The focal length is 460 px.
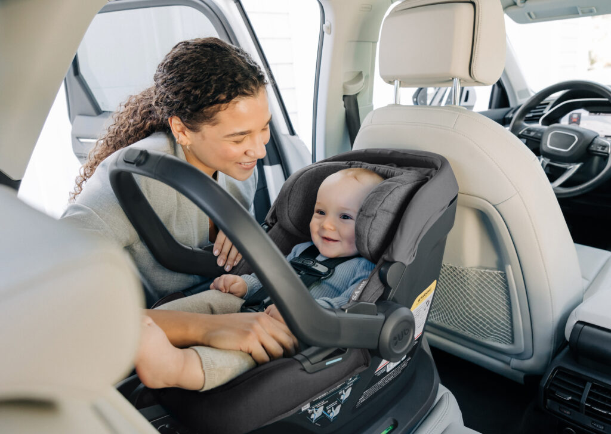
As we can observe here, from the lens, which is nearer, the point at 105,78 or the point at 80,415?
the point at 80,415

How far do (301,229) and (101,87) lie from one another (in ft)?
8.10

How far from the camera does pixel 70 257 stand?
9.9 inches

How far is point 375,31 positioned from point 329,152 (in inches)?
26.0

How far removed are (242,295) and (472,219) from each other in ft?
2.43

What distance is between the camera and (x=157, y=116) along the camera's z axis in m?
1.41

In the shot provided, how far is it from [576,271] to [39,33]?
1.57 meters

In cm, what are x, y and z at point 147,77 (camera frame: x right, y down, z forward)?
(-116, -103, 337)

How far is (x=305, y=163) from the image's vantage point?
2422mm

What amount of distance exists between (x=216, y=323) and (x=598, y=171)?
193 cm

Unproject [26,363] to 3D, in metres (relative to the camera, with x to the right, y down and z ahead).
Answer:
(-0.15, 0.08, 0.24)

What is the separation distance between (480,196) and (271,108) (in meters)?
1.35

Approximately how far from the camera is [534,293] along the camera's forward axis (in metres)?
1.37

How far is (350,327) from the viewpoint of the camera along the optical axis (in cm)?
83

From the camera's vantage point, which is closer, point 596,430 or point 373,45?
point 596,430

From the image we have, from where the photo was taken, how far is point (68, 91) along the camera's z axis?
10.4ft

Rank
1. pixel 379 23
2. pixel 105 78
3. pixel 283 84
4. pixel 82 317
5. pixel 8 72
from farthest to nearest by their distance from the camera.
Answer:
1. pixel 283 84
2. pixel 105 78
3. pixel 379 23
4. pixel 8 72
5. pixel 82 317

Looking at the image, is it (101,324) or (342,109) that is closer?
(101,324)

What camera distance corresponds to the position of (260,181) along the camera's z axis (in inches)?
97.7

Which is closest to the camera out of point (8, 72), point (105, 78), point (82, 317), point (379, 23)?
point (82, 317)

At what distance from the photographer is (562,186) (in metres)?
2.23

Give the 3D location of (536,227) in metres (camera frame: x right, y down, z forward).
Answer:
(0.66, 0.03, 1.30)

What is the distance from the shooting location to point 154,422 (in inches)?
39.4
